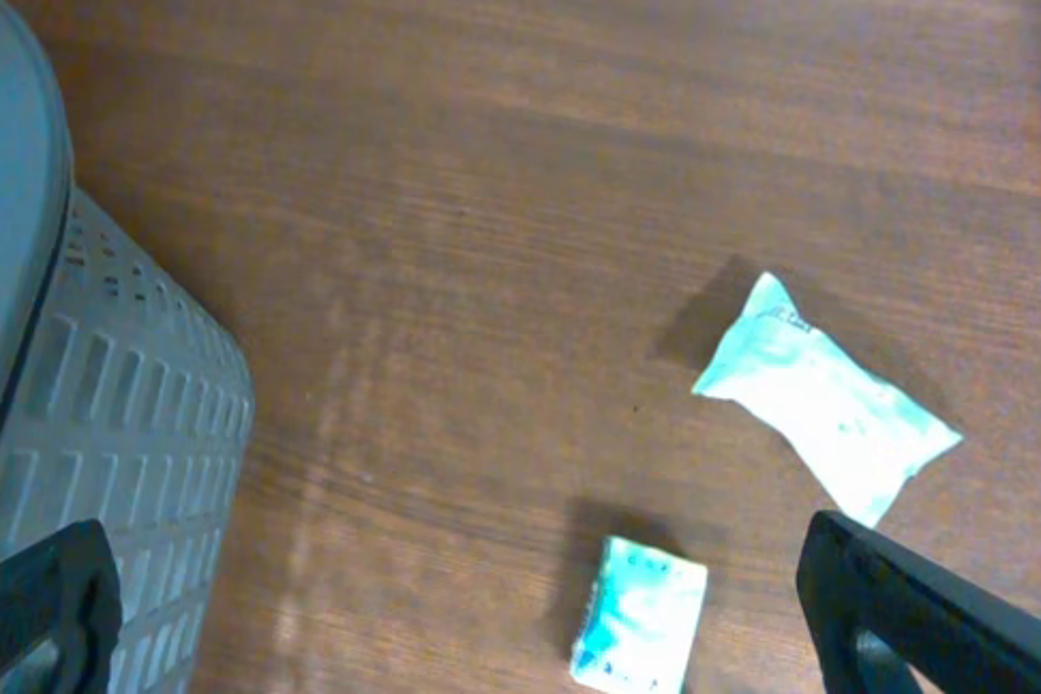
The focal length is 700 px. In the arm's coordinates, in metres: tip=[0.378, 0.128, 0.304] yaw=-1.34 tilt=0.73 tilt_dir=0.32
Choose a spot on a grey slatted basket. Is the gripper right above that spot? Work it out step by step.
Grey slatted basket: pixel (16, 382)
Where the gripper would land: (507, 518)
Offset right in the image ≈ -0.102 m
Offset up in the image ≈ 0.032 m
Image right, in the arm's axes = (cos(yaw), sin(yaw)) = (cos(-1.34), sin(-1.34)) = (0.229, -0.973)
Image up, in the arm's axes = (-sin(yaw), cos(yaw)) = (0.973, 0.229)
Move = offset right · image right + offset up · image up = -0.102 · (0.229, -0.973) + 0.032 · (0.973, 0.229) = (0.008, 0.107) m
Goal = tip + move = (0.378, 0.128) + (0.008, 0.107) = (0.386, 0.235) m
Length of the move = √(0.008² + 0.107²) = 0.107 m
Lined up (within 0.02 m)? 0.107 ≥ 0.02, so no
